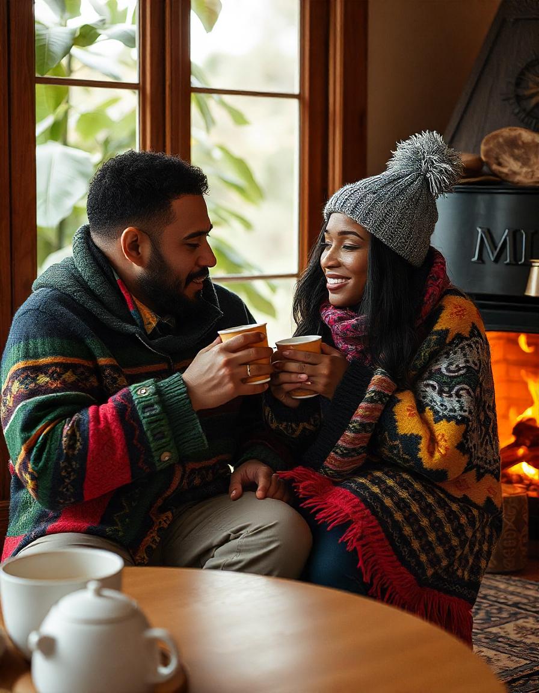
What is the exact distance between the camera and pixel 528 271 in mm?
2984

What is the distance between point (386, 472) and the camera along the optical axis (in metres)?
1.89

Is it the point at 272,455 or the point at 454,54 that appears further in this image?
the point at 454,54

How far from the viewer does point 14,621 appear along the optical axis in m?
0.97

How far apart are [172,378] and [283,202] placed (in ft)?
5.76

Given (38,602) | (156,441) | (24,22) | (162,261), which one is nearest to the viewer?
(38,602)

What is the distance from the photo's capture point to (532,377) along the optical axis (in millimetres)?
3234

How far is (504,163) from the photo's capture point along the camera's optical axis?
3.08 metres

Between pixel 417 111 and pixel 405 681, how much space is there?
2959mm

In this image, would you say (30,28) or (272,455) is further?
(30,28)

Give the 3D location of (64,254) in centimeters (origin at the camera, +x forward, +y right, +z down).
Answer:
(282, -64, -29)

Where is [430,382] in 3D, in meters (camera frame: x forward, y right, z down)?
(1.91, 0.34, 0.08)

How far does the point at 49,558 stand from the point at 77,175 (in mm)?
1991

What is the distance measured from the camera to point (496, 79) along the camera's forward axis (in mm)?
3225

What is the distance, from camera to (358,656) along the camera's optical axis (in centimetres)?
101

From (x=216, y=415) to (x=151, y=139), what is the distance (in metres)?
1.29

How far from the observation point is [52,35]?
107 inches

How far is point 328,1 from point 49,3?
110cm

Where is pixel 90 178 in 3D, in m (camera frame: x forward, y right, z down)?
(2.84, -0.56, -0.53)

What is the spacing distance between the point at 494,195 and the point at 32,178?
150cm

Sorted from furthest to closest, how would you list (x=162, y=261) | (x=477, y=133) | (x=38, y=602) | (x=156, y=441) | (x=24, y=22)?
(x=477, y=133)
(x=24, y=22)
(x=162, y=261)
(x=156, y=441)
(x=38, y=602)

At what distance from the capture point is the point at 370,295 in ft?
6.61

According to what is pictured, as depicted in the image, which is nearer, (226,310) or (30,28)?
(226,310)
